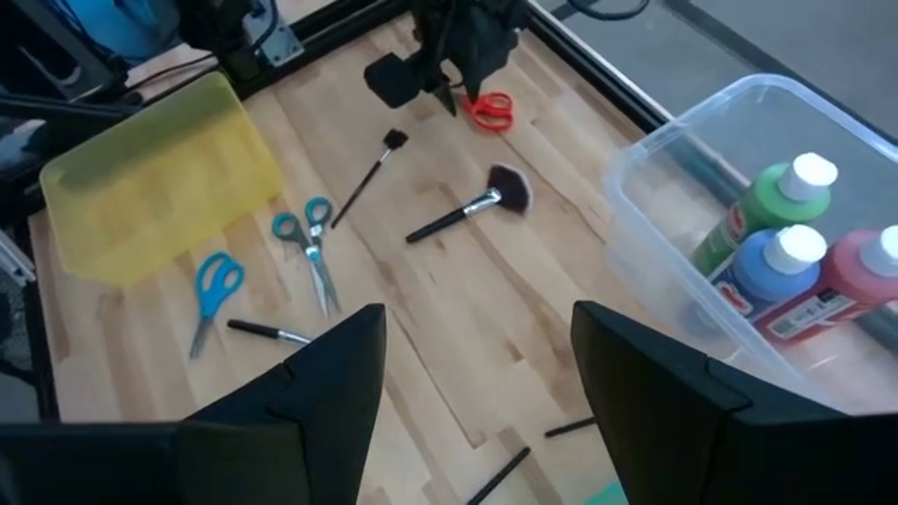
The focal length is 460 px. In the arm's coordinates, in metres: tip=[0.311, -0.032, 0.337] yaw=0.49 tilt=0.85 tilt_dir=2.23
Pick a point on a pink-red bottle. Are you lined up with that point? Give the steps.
Pink-red bottle: pixel (856, 286)
Spot straight below the gripper: (532, 442)
Gap right in the image ~ 0.227 m
Gap up in the image ~ 0.084 m
Image right, in the arm's axes = (cos(yaw), sin(yaw)) = (cos(0.49), sin(0.49)) = (0.882, 0.471)
Image up, in the arm's axes = (-sin(yaw), cos(yaw)) = (-0.471, 0.882)
Move = gap right * image right + gap up * image up = 0.227 * (0.882, 0.471) + 0.084 * (-0.471, 0.882) = (0.161, 0.181) m
Target = tip + move = (0.311, -0.032) + (0.161, 0.181) = (0.472, 0.149) m
Distance to move = sqrt(0.161**2 + 0.181**2) = 0.242 m
Lined up (within 0.02 m)? 0.242 >= 0.02, so no
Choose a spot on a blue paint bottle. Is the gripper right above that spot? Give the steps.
Blue paint bottle: pixel (768, 272)
Spot straight below the gripper: (532, 442)
Gap right in the image ~ 0.171 m
Gap up in the image ~ 0.093 m
Image right, in the arm's axes = (cos(yaw), sin(yaw)) = (cos(0.49), sin(0.49)) = (0.882, 0.471)
Image up, in the arm's axes = (-sin(yaw), cos(yaw)) = (-0.471, 0.882)
Move = gap right * image right + gap up * image up = 0.171 * (0.882, 0.471) + 0.093 * (-0.471, 0.882) = (0.107, 0.163) m
Target = tip + move = (0.311, -0.032) + (0.107, 0.163) = (0.418, 0.131) m
Distance to move = sqrt(0.107**2 + 0.163**2) = 0.195 m
Lined up (within 0.02 m)? 0.195 >= 0.02, so no
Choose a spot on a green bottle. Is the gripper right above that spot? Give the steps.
Green bottle: pixel (783, 201)
Spot straight below the gripper: (532, 442)
Gap right in the image ~ 0.199 m
Gap up in the image ~ 0.149 m
Image right, in the arm's axes = (cos(yaw), sin(yaw)) = (cos(0.49), sin(0.49)) = (0.882, 0.471)
Image up, in the arm's axes = (-sin(yaw), cos(yaw)) = (-0.471, 0.882)
Move = gap right * image right + gap up * image up = 0.199 * (0.882, 0.471) + 0.149 * (-0.471, 0.882) = (0.105, 0.225) m
Target = tip + move = (0.311, -0.032) + (0.105, 0.225) = (0.416, 0.193) m
Distance to move = sqrt(0.105**2 + 0.225**2) = 0.248 m
Lined up (within 0.02 m)? 0.248 >= 0.02, so no
